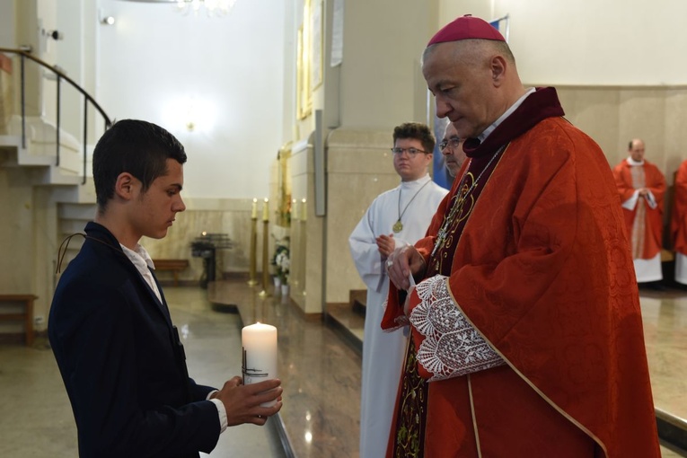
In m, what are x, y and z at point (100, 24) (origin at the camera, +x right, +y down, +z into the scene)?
(-4.49, -3.77, 11.64)

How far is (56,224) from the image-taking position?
738 centimetres

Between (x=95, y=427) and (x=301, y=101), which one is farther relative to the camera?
(x=301, y=101)

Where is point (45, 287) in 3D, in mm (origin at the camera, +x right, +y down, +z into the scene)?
(-3459, 682, 7324)

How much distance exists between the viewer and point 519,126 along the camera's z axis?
1487 mm

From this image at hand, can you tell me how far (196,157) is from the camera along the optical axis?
12.1 m

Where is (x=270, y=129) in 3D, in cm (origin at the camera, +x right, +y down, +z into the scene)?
(-142, -194, 1235)

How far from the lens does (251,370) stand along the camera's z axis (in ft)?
4.42

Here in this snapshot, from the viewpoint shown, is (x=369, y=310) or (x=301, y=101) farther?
(x=301, y=101)

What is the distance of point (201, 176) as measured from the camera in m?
12.1

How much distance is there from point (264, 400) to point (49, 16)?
26.2 feet

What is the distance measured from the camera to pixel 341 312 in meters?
6.83

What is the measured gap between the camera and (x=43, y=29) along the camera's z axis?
749 centimetres

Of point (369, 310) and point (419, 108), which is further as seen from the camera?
point (419, 108)

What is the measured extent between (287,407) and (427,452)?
279cm

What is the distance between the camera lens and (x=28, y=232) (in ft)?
23.4

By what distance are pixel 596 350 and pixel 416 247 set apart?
0.76 metres

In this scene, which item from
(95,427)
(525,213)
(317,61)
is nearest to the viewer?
(95,427)

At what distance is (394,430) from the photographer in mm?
1910

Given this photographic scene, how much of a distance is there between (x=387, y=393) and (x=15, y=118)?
584 centimetres

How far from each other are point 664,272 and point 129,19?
9939 millimetres

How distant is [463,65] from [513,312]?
58 centimetres

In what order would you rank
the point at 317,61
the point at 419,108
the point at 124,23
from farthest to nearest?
the point at 124,23, the point at 317,61, the point at 419,108
